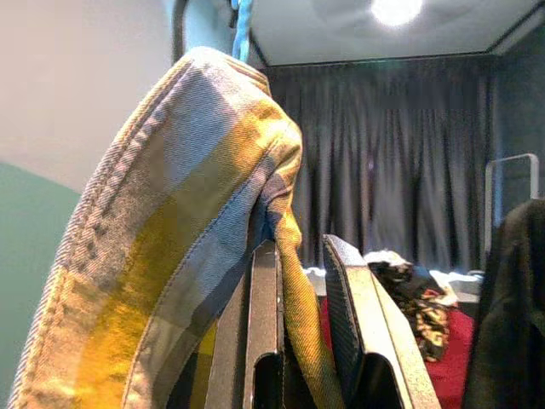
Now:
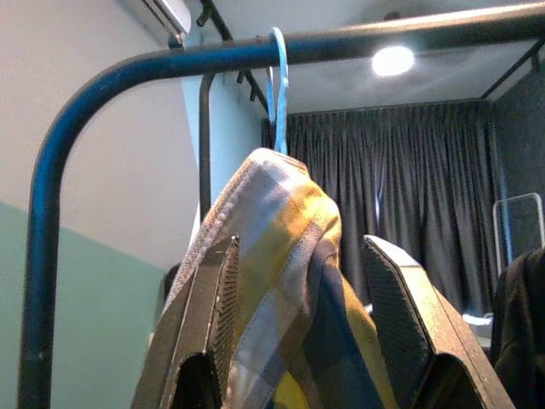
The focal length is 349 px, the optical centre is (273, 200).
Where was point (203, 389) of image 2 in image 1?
on the gripper
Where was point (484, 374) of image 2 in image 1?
on the gripper
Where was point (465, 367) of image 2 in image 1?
on the gripper
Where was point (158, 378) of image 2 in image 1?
on the gripper
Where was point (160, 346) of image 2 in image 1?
on the gripper
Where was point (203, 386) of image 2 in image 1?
on the gripper
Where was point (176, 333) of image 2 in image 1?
on the gripper
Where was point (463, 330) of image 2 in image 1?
on the gripper
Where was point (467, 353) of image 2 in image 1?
on the gripper
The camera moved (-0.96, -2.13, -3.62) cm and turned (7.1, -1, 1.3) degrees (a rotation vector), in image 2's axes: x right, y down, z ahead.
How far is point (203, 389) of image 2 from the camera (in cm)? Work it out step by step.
In image 1: it moves with the camera, so can't triangulate
Estimated depth ≈ 6.9 cm
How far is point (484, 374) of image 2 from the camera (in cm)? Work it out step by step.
In image 1: it moves with the camera, so can't triangulate
Estimated depth ≈ 6.7 cm
